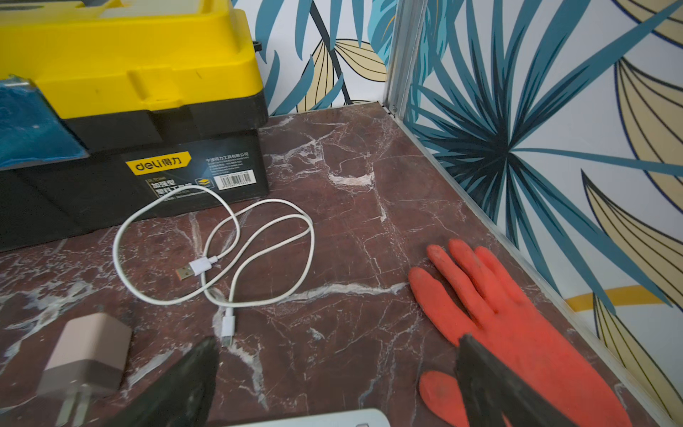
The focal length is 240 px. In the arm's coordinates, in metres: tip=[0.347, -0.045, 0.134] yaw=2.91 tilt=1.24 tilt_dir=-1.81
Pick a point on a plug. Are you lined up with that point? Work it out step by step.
Plug: at (86, 363)
Where the gripper would land if lowered vertically: (334, 401)
Offset right in the picture ≈ -0.166 m
Offset up in the picture ≈ 0.013 m
Picture right, in the arm's axes = (cos(yaw), sin(yaw)) = (cos(2.91), sin(2.91)) = (-0.973, 0.230)
Picture up, in the arm's axes = (-sin(yaw), cos(yaw)) = (-0.230, -0.973)
Move = offset right × picture right + offset up × picture up = -0.166 × (-0.973, 0.230) + 0.013 × (-0.230, -0.973) = (0.159, -0.051) m
Target = tip + move = (0.347, -0.045) + (0.159, -0.051) = (0.506, -0.096) m
Distance to move = √(0.159² + (-0.051)²) = 0.167 m
Lined up (within 0.02 m)? 0.167 ≥ 0.02, so no
